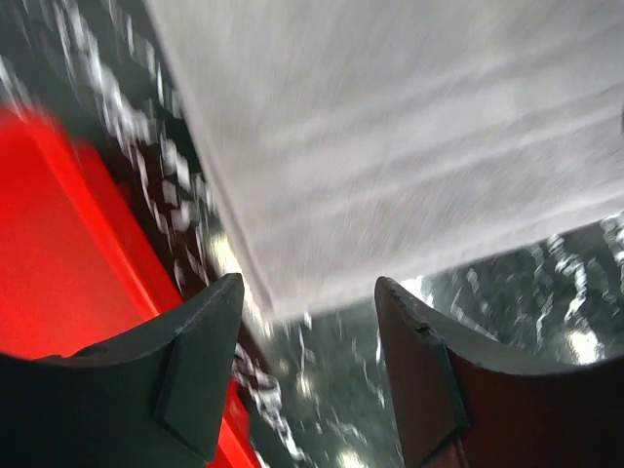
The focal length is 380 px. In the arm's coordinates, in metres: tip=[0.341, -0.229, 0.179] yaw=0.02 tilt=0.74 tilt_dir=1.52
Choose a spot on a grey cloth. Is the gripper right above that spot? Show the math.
Grey cloth: pixel (400, 138)
Where the gripper would land: (298, 234)
Offset right in the picture ≈ 0.080 m
Offset up in the picture ≈ 0.077 m
Picture right, in the arm's axes = (cos(yaw), sin(yaw)) = (cos(0.02), sin(0.02)) = (1.000, 0.020)
Picture up, in the arm's axes = (-sin(yaw), cos(yaw)) = (-0.020, 1.000)
Move = offset right × picture right + offset up × picture up = 0.080 × (1.000, 0.020) + 0.077 × (-0.020, 1.000) = (0.078, 0.079) m
Target = tip + move = (0.341, -0.229) + (0.078, 0.079) = (0.419, -0.150) m
Distance to move = √(0.078² + 0.079²) = 0.111 m
Lined up (within 0.02 m)? 0.111 ≥ 0.02, so no
